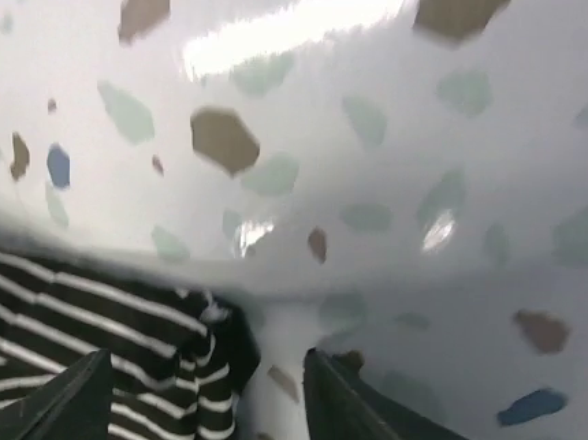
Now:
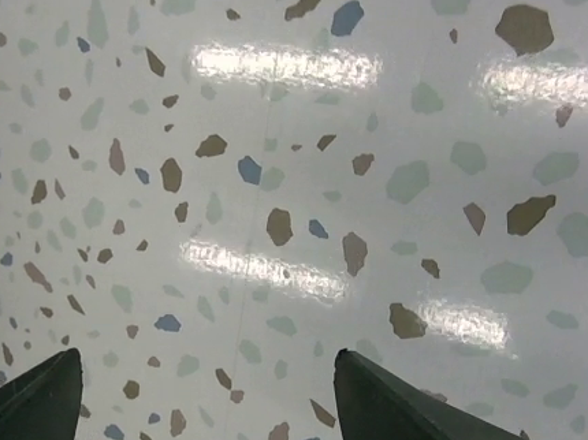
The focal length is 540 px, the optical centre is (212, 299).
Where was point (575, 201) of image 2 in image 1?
[385, 357]
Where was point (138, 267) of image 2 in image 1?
hidden
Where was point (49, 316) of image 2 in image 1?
out of view
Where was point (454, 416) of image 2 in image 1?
on the gripper
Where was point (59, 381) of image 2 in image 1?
on the gripper
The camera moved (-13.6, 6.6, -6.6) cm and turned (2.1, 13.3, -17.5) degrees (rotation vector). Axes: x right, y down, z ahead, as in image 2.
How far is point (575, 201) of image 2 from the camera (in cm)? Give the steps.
Match in image 1: (385, 357)
Lens distortion: small
Without the rotation = (385, 357) rotated by (-2.1, -13.3, 17.5) degrees = (230, 403)
Disparity in x = 230 - 575 = -345 px
Pixels from centre = 230 - 212 = 18 px
Depth = (focal length * move right - pixels from centre * move ahead) / disparity = (540 * (-13.6) - 18 * (-6.6)) / (-345) = (-7344 - (-118.8)) / (-345) = -7225.2 / (-345) = 20.9 cm
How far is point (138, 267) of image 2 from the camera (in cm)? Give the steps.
Match in image 1: hidden, so can't triangulate
Depth by eye: about 33.1 cm
